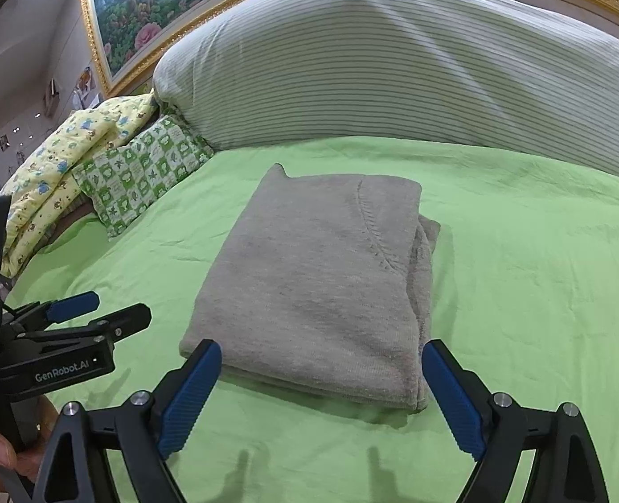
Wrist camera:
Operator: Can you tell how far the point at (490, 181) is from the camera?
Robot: Approximately 351 millimetres.
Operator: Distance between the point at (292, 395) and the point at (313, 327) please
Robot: About 62 millimetres, straight-line.
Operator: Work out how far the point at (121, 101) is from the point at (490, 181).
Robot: 1004 millimetres
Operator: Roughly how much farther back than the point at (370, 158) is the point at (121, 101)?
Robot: The point at (121, 101) sits 177 millimetres further back.
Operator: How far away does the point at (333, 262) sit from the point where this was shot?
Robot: Estimated at 251 millimetres.
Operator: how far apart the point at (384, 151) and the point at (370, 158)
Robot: Best guess: 28 millimetres.
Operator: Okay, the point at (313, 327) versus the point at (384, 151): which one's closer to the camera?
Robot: Looks like the point at (313, 327).
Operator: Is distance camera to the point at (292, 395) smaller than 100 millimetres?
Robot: no
